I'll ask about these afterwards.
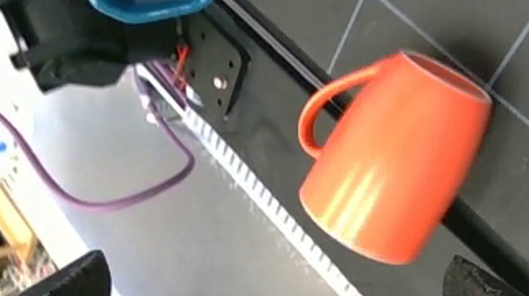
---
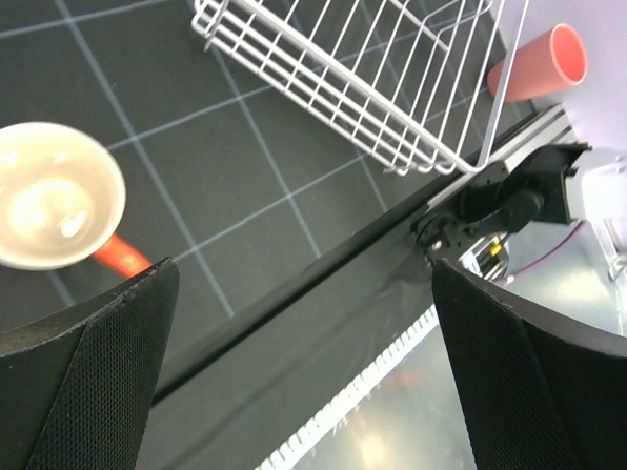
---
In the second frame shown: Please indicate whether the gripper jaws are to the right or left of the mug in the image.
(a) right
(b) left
a
